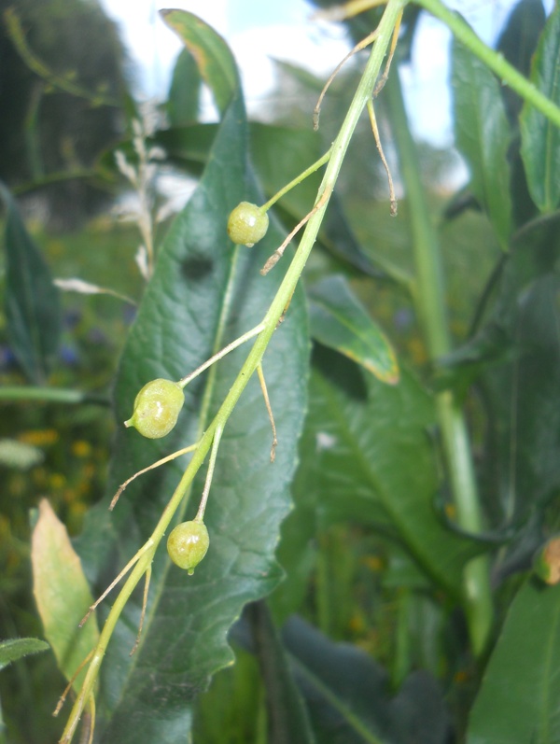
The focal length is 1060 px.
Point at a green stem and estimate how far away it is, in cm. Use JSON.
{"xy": [442, 345], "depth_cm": 21.5}
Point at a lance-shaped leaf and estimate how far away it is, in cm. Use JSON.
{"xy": [483, 136], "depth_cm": 16.8}
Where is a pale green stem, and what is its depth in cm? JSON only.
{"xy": [257, 347], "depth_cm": 11.1}
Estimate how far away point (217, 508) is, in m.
0.15
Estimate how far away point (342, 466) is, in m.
0.21
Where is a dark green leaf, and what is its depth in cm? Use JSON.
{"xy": [239, 468], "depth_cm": 15.3}
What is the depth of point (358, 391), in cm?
20.2
